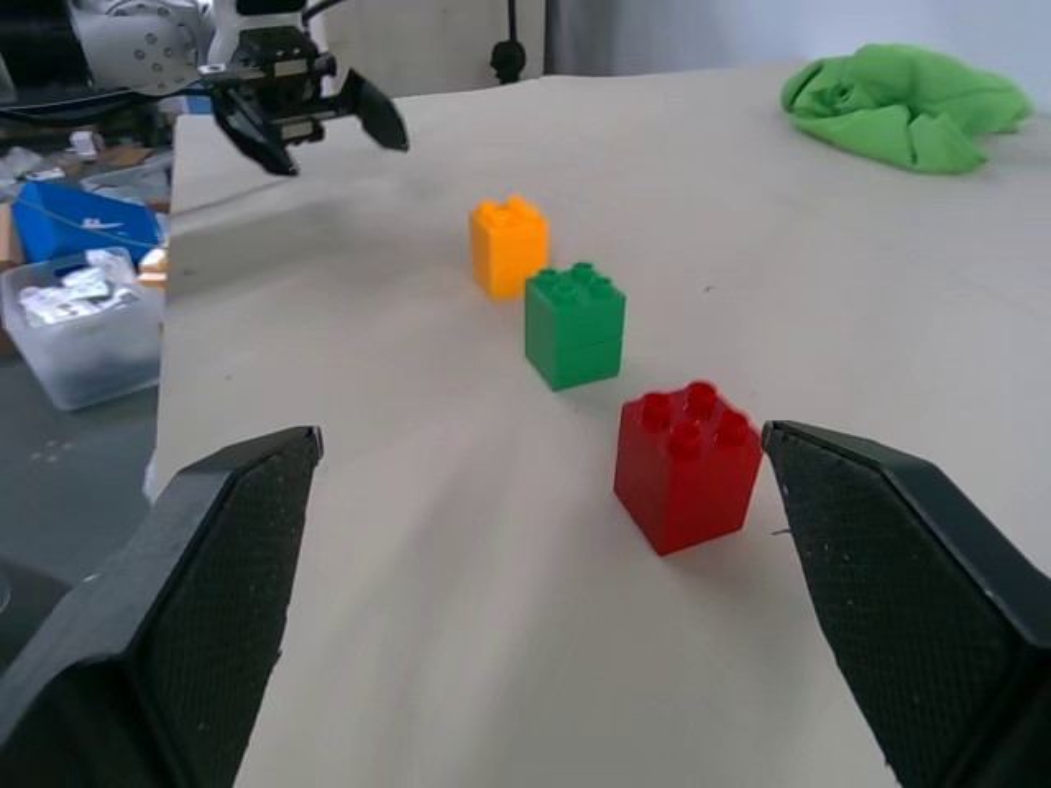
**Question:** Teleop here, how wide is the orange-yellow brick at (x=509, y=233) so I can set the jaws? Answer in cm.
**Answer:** Approximately 3.8cm.

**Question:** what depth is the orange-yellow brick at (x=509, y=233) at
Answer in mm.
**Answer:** Estimated at 311mm.

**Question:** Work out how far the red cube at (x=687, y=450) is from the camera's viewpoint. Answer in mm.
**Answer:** 178mm from the camera.

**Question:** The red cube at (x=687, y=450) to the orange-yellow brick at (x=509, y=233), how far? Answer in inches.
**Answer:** Just about 6.6in.

